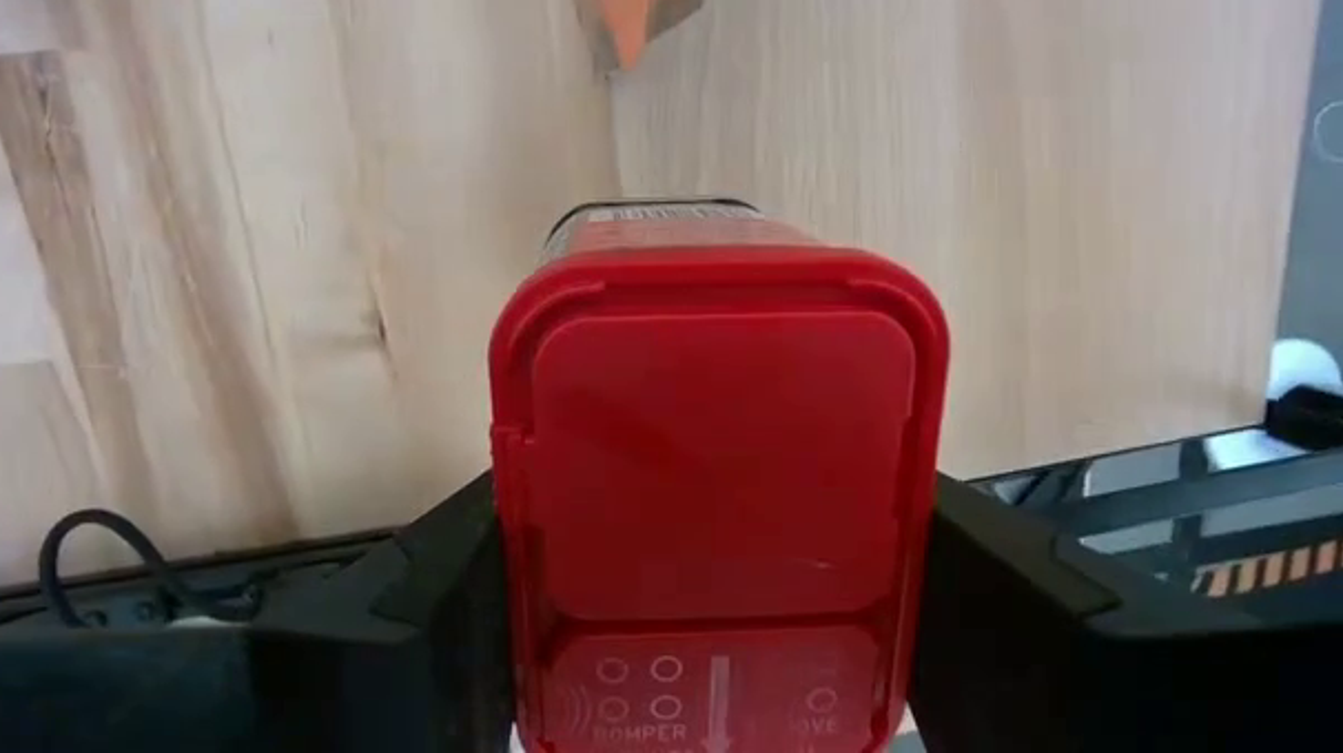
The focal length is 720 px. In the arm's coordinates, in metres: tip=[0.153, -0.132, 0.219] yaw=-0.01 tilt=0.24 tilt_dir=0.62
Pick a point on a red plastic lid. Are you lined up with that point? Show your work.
Red plastic lid: pixel (721, 375)
Spot straight below the gripper: (703, 479)
Error right in the picture ≈ -0.008 m, after correcting for the viewing angle (in raw pixels, the point is right of the landing spot)
Error up in the picture ≈ 0.025 m
Picture right, in the arm's axes = (cos(yaw), sin(yaw)) = (cos(-0.01), sin(-0.01)) = (1.000, -0.010)
Picture up, in the arm's axes = (-sin(yaw), cos(yaw)) = (0.010, 1.000)
Move = error right × picture right + error up × picture up = -0.008 × (1.000, -0.010) + 0.025 × (0.010, 1.000) = (-0.008, 0.025) m
Target = tip + move = (0.153, -0.132) + (-0.008, 0.025) = (0.145, -0.107) m
Length of the move = √((-0.008)² + 0.025²) = 0.026 m
Lined up (within 0.02 m)? 0.026 ≥ 0.02, so no
